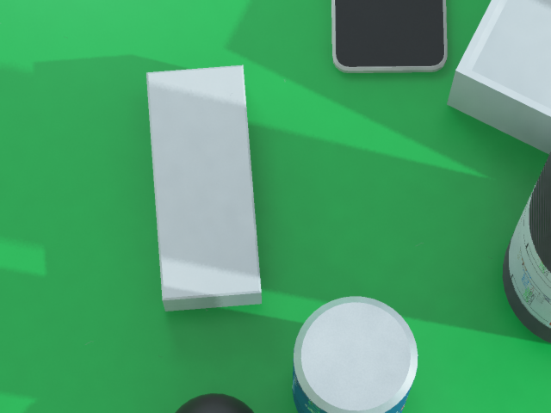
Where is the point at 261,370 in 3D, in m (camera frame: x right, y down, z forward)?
(-0.008, 0.095, 1.412)

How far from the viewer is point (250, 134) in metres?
1.442

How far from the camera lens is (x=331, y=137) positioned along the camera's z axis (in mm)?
1442

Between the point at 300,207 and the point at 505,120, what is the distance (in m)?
0.130

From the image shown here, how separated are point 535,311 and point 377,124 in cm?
15.8

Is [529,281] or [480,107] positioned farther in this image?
[480,107]

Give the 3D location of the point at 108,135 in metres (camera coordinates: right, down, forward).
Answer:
(-0.098, -0.042, 1.442)

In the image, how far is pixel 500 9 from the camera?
1.437m

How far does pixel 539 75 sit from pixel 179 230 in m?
0.237

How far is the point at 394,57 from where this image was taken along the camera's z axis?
1.444 m

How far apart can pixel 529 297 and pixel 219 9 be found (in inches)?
10.40

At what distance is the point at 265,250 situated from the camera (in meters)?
1.427

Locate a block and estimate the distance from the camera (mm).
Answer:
(203,188), 1396 mm

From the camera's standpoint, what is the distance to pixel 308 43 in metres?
1.454

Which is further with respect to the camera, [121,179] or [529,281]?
[121,179]

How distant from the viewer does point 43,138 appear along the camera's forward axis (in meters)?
1.442

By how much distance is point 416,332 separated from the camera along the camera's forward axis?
1417 millimetres
